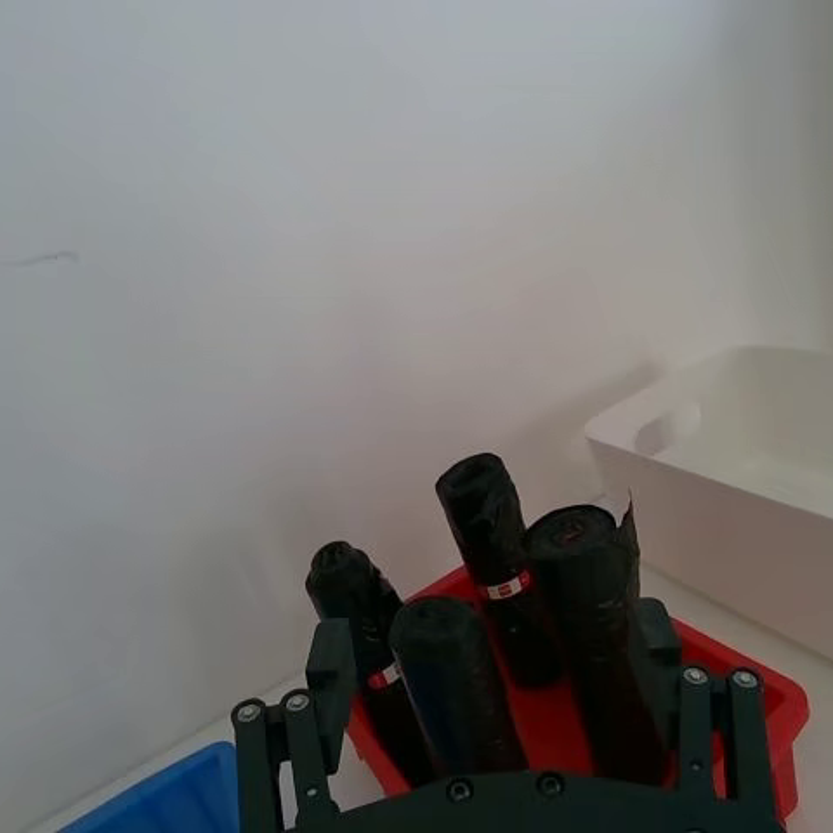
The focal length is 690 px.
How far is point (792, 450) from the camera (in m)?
0.592
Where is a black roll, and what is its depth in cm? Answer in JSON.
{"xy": [438, 637], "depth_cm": 27.6}
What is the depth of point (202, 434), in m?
0.479
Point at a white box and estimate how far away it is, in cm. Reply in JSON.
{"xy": [828, 493], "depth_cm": 55.4}
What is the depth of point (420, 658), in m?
0.277
